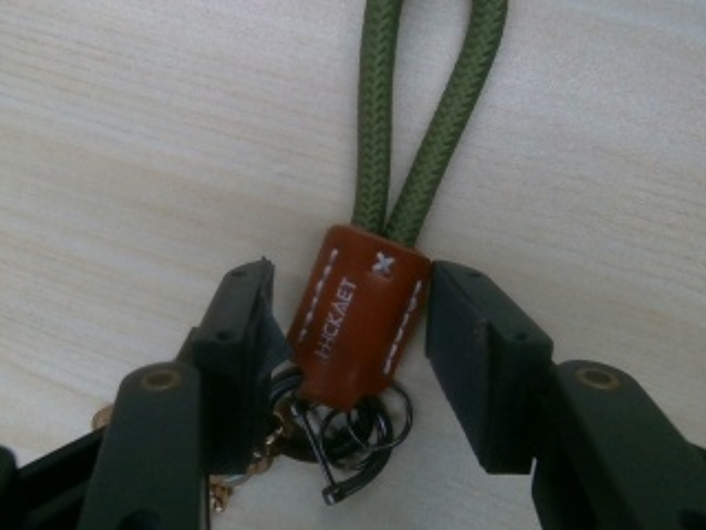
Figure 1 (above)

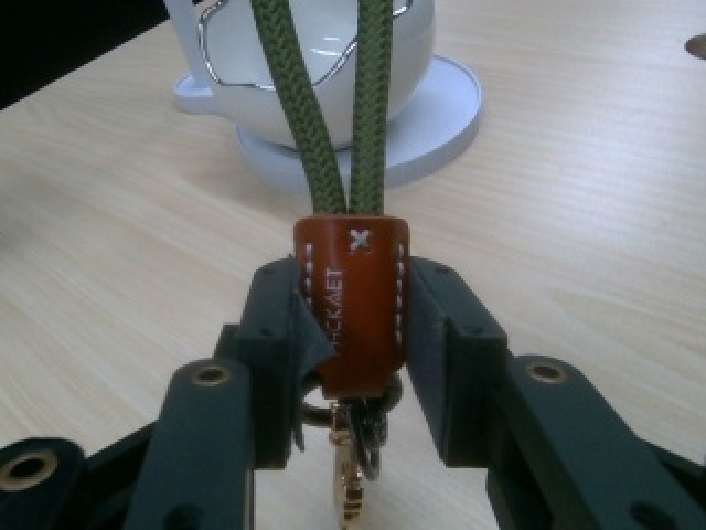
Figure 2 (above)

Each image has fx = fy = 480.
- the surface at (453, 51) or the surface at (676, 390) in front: The surface at (676, 390).
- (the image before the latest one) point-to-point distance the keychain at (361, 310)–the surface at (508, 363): 0.04 m.
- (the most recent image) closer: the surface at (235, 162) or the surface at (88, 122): The surface at (235, 162).
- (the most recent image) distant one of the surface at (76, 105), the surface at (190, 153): The surface at (76, 105).
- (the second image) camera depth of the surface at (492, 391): 0.08 m.
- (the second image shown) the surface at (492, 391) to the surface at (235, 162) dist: 0.29 m.
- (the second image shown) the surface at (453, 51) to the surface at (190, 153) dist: 0.23 m.
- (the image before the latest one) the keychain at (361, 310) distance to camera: 0.11 m.
